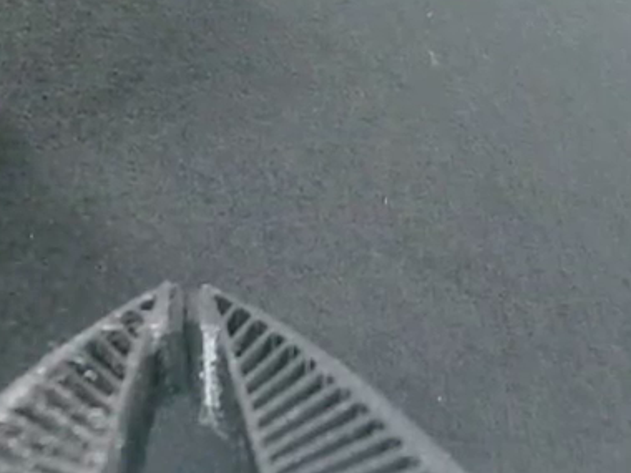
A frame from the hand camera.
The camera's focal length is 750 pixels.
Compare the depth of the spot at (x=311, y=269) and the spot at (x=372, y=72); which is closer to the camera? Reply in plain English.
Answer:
The spot at (x=311, y=269) is closer to the camera.
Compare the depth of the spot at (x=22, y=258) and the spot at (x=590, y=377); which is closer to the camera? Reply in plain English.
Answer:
The spot at (x=22, y=258) is closer to the camera.
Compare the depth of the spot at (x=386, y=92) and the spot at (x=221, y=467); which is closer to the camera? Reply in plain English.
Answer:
The spot at (x=221, y=467) is closer to the camera.
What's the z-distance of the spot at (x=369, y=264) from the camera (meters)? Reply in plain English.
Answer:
It's about 0.228 m away.
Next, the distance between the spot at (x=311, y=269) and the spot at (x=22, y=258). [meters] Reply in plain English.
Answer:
Around 0.080 m, point to point.
